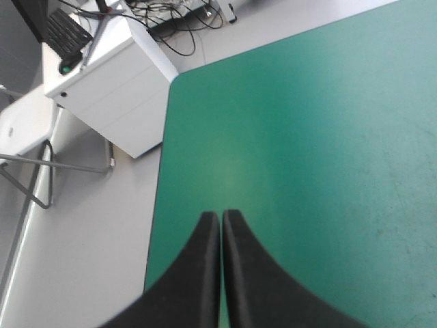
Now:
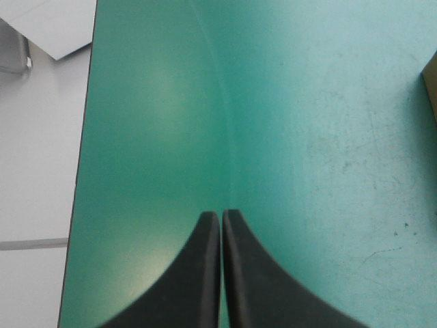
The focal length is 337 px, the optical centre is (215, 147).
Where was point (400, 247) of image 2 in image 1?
out of view
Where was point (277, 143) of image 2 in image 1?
[313, 214]
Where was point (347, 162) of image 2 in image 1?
[379, 230]
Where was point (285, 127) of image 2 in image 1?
[319, 200]
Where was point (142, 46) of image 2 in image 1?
[199, 143]
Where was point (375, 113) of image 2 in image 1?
[400, 183]
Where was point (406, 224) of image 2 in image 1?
out of view
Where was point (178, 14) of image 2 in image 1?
[226, 117]
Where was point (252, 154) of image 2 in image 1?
[292, 225]
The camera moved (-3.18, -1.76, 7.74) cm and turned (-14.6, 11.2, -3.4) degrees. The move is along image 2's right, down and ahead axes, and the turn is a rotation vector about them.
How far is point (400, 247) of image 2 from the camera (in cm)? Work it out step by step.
In image 1: out of view, so can't triangulate
Depth ≈ 31.9 cm
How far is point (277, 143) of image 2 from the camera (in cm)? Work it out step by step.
In image 1: (313, 214)
Lens distortion: small
With the camera's turn undone = (313, 214) rotated by (14.6, -11.2, 3.4) degrees = (242, 130)
Shift in x = 242 - 277 = -35 px
Pixels from centre = 242 - 215 = 27 px
Depth = (focal length × move right - pixels from centre × move ahead) / shift = (337 × (-3.18) - 27 × 7.74) / (-35) = (-1071.66 - 208.98) / (-35) = -1280.64 / (-35) = 36.6 cm
